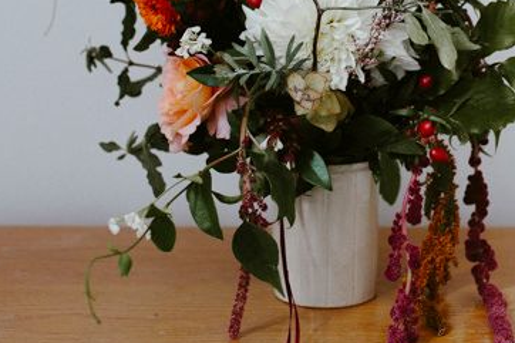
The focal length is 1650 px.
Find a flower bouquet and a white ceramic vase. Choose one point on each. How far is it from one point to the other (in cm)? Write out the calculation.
Flower bouquet: at (342, 51), depth ≈ 133.1 cm
White ceramic vase: at (335, 241), depth ≈ 145.8 cm
Difference across the image ≈ 16.5 cm
Depth difference = 145.8 - 133.1 = 12.7 cm
Total distance = sqrt(difference across the image^2 + depth difference^2) = sqrt(16.5^2 + 12.7^2) = 20.8 cm
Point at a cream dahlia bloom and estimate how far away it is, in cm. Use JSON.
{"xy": [337, 16], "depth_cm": 133.5}
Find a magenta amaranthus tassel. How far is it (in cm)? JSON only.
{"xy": [485, 256], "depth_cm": 150.1}
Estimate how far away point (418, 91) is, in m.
1.41
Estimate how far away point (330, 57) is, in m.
1.33
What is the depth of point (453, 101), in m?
1.41
